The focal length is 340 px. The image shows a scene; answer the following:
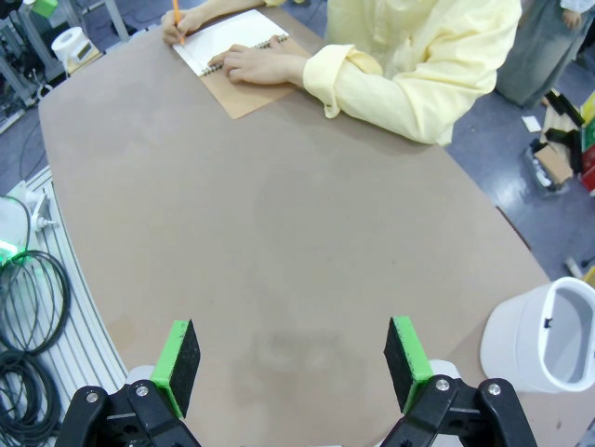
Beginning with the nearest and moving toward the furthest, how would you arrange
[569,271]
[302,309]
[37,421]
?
[302,309] → [37,421] → [569,271]

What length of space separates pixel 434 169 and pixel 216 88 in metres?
0.407

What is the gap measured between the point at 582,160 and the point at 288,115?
2089 millimetres

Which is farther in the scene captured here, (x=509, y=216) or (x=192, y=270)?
(x=509, y=216)

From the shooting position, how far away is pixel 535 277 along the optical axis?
1.470 feet

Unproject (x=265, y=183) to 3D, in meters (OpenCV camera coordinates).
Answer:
(-0.049, -0.072, 0.495)

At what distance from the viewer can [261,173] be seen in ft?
1.643

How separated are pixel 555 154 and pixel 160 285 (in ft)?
6.658

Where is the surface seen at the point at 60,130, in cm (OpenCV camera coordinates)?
(-47.8, -20.4, 53.8)

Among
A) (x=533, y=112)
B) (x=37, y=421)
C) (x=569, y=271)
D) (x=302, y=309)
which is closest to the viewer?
(x=302, y=309)

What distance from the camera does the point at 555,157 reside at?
58.26 inches

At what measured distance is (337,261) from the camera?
0.453m

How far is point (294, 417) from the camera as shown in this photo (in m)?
0.379

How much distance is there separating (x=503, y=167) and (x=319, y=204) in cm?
159.6

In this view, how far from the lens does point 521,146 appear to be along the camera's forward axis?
5.448 ft

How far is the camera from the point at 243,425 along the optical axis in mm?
374

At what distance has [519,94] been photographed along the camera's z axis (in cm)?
168.9

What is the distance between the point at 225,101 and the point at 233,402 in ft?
1.560

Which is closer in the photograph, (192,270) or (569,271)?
(192,270)

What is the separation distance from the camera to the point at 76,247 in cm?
45.4

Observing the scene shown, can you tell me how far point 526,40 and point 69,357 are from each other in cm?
230.2

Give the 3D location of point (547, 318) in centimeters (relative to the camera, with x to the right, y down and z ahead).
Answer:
(27.3, 9.4, 29.2)

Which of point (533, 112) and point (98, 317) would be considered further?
point (533, 112)
